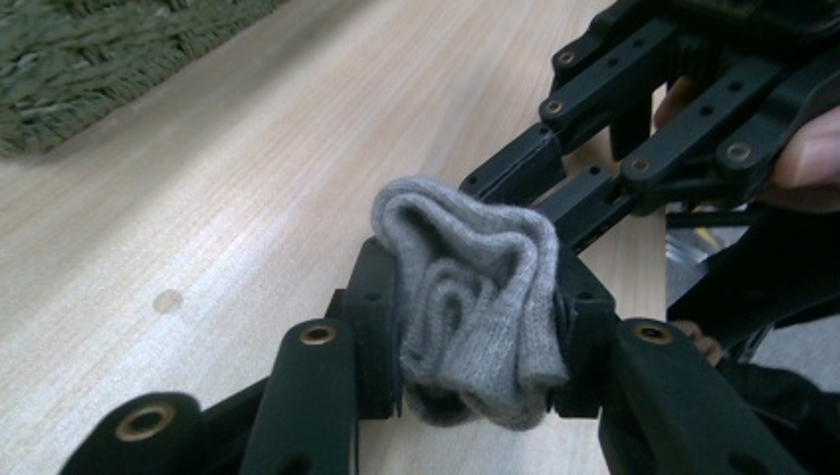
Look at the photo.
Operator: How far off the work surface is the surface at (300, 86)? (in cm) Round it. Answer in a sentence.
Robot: The surface at (300, 86) is 0 centimetres above the work surface.
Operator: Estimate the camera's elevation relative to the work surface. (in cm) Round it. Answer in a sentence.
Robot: The lens's height over the work surface is 11 centimetres.
